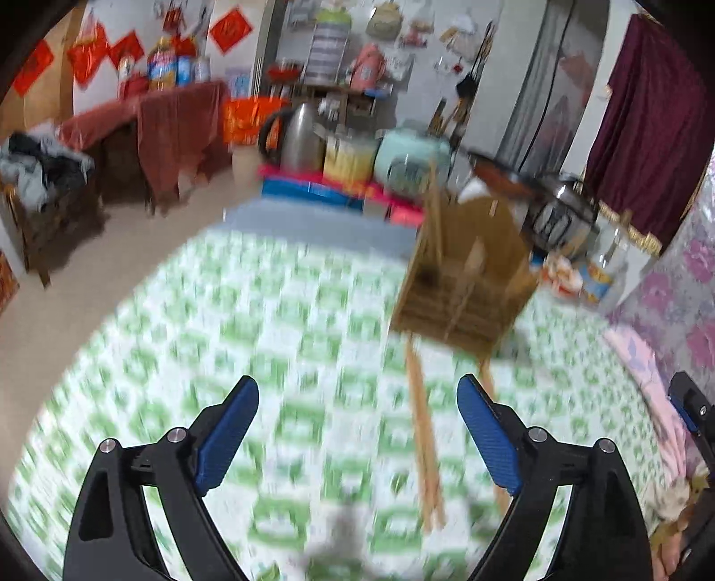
Which is the far one, the point at (265, 187) or the point at (382, 115)? -> the point at (382, 115)
Need to know how much deeper the point at (582, 356) is than the point at (144, 317). A rough figure will do. Say it as you would aloud. -> twelve centimetres
Is the distance from the camera to the point at (241, 320) greater than the distance to the point at (152, 370)? -> yes
If I drew a straight line from the point at (144, 317) to the point at (152, 370), how long would it be? A rough figure will do. Say it as you would aloud. -> eight centimetres
Can you tell how far the point at (449, 309) is from the camera? A rough figure will do. Say it as you would aloud. -> thirty-one centimetres
Please estimate how far the point at (582, 356) lies from the point at (265, 187). A rough figure will do. Say it as you would aloud. -> ninety-two centimetres
How long would a straight line from the point at (241, 320) to the point at (449, 309) be? A rough figure will do. Say it as you would aloud. -> twenty-four centimetres
